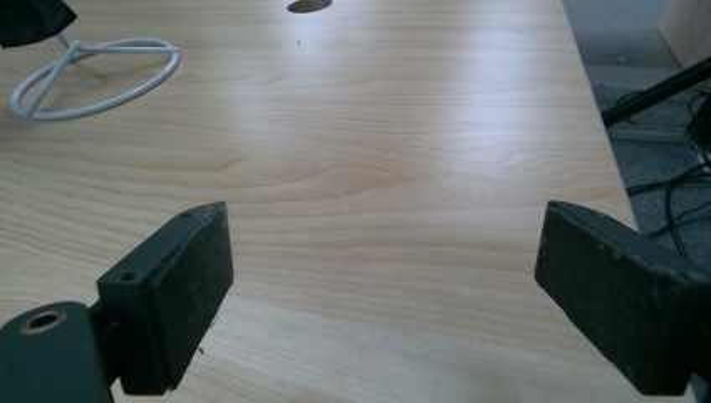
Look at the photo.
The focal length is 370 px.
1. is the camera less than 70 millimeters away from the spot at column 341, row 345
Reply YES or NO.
NO
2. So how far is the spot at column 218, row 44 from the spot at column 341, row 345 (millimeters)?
314 millimeters
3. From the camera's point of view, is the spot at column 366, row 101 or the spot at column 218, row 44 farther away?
The spot at column 218, row 44
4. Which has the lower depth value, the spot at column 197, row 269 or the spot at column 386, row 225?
The spot at column 197, row 269
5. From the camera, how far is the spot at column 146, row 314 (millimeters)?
61 millimeters
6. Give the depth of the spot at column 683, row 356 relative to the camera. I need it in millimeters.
63 millimeters
